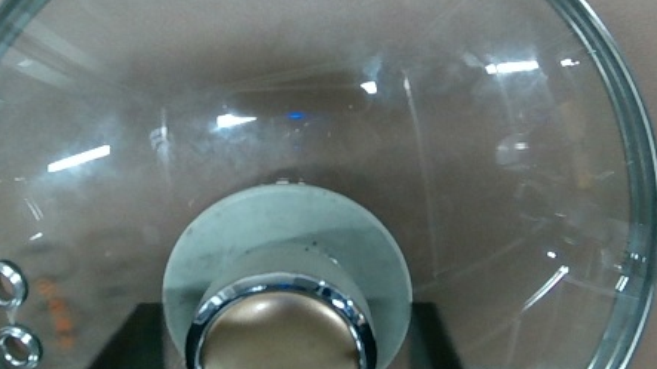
> By how much, and which way, is the lid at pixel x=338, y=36 off to the side of the gripper? Reply in plain English.
Compared with the fingertips, the lid sits off to the side by 0.016 metres to the right.
> If I'm looking through this camera, how far away is the lid? Reply in plain English.
Seen from the camera, the lid lies at a depth of 0.180 metres.
> Which one, up or down in the camera frame, makes the tool point straight at the lid? Reply in plain English.
To aim directly at the lid, the end effector must shift, in its own camera frame, up.
